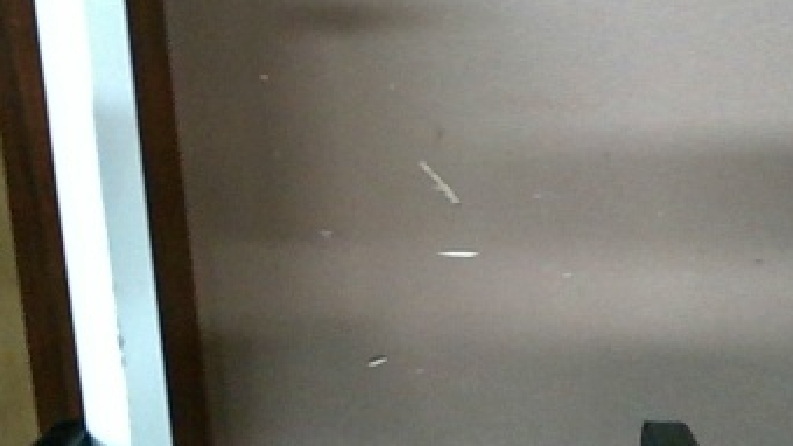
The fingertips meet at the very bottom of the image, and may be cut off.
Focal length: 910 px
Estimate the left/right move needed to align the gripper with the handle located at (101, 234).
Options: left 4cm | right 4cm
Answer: left 4cm
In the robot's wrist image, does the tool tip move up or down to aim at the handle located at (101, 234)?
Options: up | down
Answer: up
